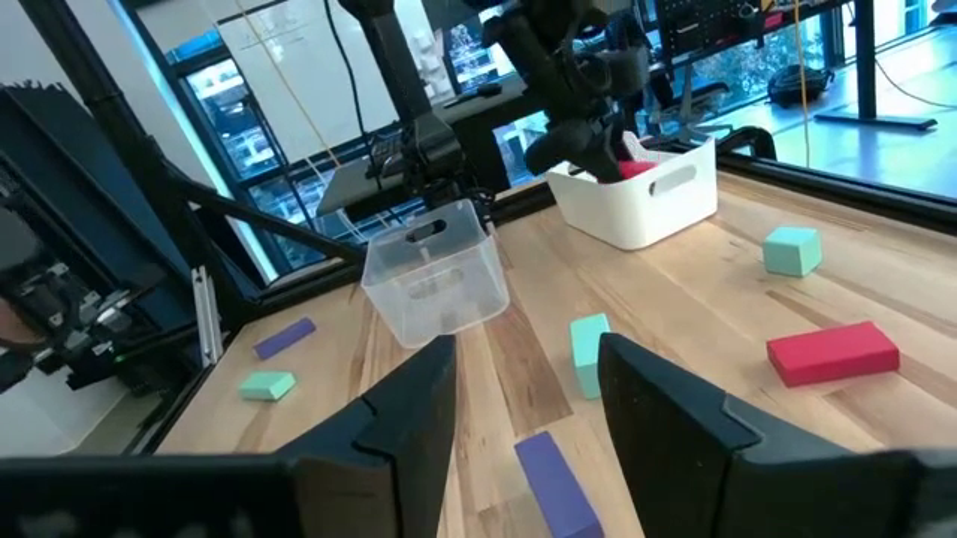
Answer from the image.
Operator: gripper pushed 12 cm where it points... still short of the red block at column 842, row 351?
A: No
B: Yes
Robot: B
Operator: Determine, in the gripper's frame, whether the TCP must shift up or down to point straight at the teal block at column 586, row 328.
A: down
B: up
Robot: A
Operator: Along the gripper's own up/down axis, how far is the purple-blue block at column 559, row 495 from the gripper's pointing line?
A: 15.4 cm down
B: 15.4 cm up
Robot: A
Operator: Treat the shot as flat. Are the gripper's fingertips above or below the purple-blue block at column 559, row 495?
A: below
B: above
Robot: B
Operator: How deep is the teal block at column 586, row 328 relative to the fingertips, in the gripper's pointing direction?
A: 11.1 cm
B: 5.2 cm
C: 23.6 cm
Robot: C
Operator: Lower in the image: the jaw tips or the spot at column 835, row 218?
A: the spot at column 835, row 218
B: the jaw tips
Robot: B
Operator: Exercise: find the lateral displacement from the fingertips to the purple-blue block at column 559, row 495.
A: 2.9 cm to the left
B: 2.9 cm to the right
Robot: B
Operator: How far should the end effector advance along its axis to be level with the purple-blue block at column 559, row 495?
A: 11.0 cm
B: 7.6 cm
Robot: A
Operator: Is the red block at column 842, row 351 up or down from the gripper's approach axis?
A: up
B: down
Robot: B
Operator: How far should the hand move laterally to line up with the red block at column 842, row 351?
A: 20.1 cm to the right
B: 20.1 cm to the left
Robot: A
